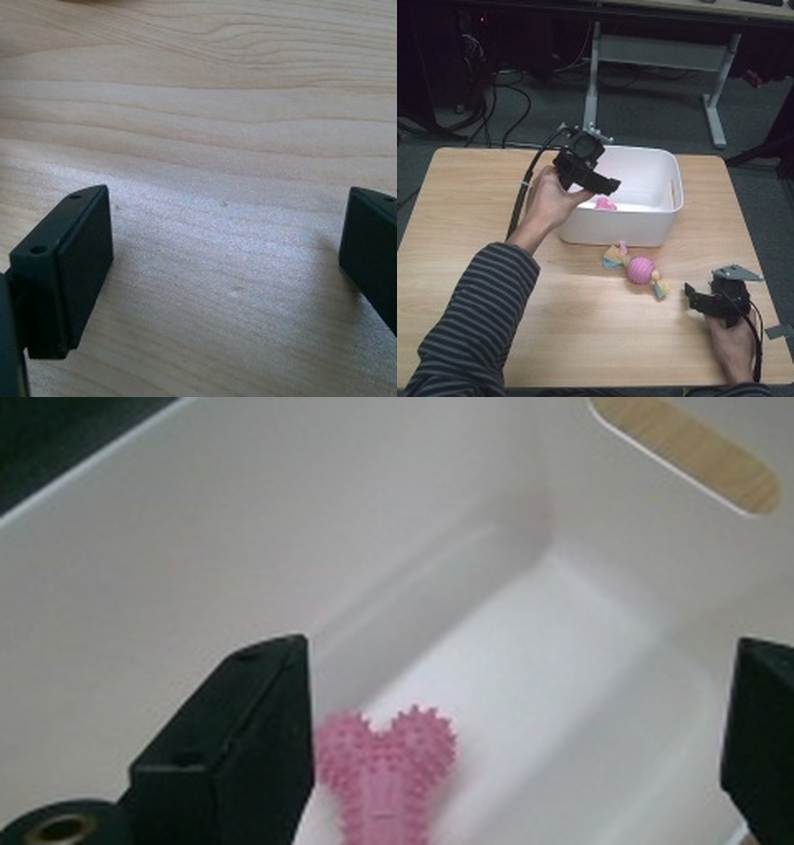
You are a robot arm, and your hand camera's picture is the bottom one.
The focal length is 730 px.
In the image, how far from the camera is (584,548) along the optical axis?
1.101 feet

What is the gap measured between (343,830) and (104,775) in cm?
9.1

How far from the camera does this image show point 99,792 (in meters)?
0.276

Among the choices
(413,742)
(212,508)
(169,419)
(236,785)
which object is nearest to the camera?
(236,785)

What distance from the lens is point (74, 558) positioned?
215 millimetres

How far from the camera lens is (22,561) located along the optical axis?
0.664 ft

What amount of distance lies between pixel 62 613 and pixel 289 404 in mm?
95

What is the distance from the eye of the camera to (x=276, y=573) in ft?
0.939

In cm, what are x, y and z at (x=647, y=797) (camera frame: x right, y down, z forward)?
(10.2, 7.2, 28.6)

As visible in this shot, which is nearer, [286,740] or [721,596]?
[286,740]

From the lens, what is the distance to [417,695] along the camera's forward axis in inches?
12.44

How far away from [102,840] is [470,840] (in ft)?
0.773

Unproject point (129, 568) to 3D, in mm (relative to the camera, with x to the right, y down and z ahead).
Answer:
(-82, -16, 231)

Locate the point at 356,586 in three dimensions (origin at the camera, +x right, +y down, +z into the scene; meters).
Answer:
(-0.017, -0.015, 0.328)

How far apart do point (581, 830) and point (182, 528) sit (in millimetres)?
186

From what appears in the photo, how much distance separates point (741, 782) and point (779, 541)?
18.3 cm

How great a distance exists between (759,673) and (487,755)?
0.710 ft

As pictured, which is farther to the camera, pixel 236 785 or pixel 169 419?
pixel 169 419

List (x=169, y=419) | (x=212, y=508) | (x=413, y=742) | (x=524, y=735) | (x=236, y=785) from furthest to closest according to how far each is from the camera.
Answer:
(x=524, y=735) > (x=413, y=742) > (x=212, y=508) > (x=169, y=419) > (x=236, y=785)

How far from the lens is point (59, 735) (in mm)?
245

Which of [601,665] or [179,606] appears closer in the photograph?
[179,606]

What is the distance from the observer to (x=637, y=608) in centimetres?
32.5

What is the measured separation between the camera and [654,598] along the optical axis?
31.9cm
